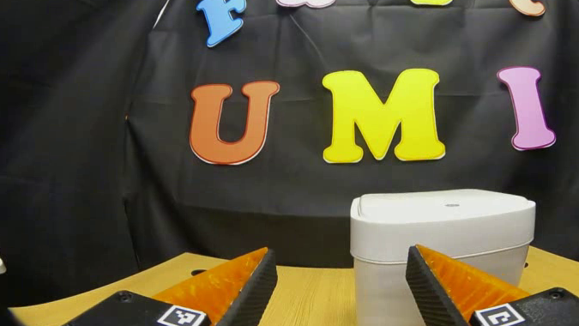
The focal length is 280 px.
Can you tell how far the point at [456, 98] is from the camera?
658 mm, roughly.
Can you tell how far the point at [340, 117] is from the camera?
744 mm, roughly.
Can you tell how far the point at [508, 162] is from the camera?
588 mm, roughly.
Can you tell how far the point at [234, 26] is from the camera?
864 mm, roughly.
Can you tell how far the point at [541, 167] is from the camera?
540 mm, roughly.
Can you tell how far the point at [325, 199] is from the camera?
725 mm, roughly.
